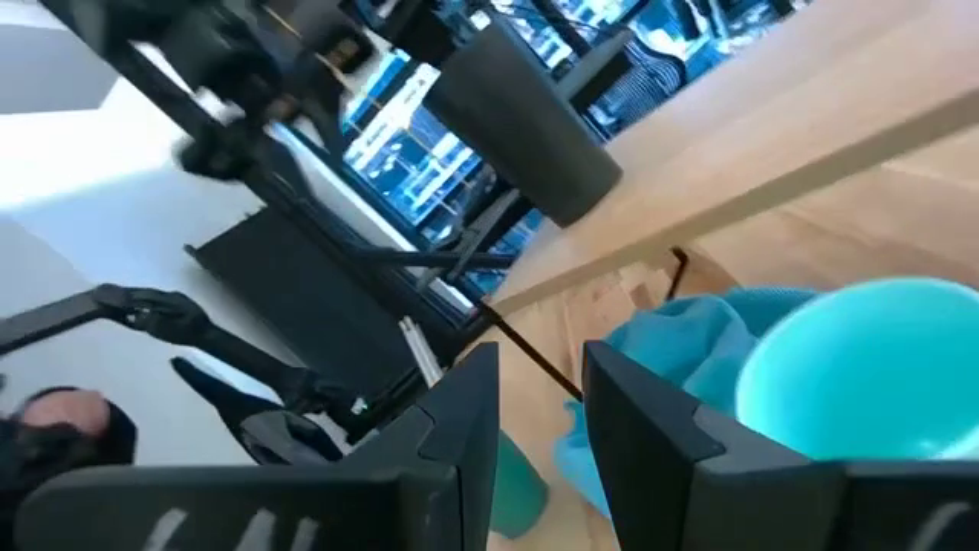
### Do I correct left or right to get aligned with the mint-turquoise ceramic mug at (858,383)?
right

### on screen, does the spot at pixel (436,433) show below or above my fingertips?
below

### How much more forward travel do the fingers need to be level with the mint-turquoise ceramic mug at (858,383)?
about 88 millimetres

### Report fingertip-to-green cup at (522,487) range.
about 312 millimetres

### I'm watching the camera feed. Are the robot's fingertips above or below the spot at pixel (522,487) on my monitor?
above

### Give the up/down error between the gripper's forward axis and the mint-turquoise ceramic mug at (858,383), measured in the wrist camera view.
63 millimetres down

